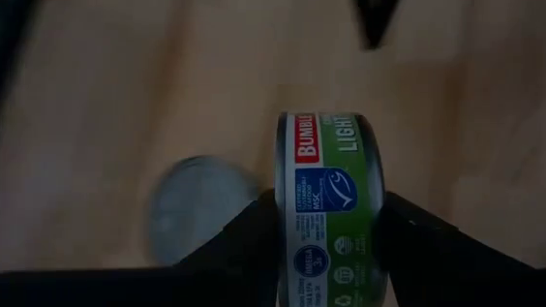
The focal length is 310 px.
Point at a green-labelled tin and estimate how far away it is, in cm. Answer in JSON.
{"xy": [330, 213], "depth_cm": 8.6}
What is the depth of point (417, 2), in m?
0.235
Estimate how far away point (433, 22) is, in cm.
22.7
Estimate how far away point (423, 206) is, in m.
0.200
